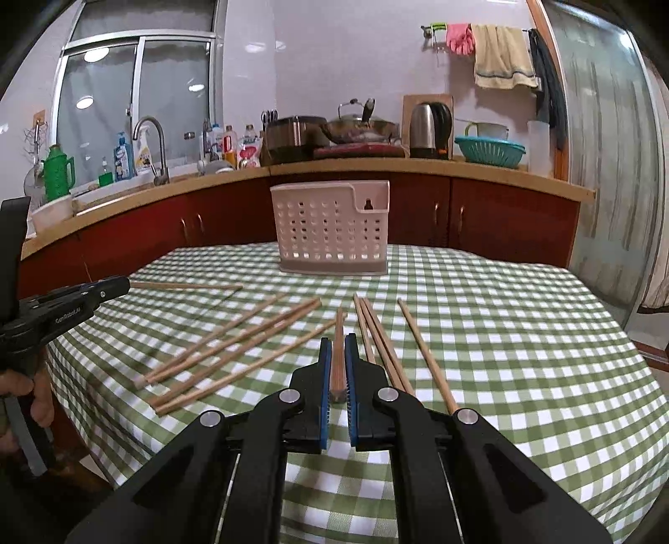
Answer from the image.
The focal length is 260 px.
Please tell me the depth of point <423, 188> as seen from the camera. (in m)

0.658 meters

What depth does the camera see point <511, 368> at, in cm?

20.6 centimeters

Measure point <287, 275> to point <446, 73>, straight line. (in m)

1.222 meters

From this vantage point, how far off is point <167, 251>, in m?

0.708 meters

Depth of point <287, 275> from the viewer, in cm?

43.1 centimeters

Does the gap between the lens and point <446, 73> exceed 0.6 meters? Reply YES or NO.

YES

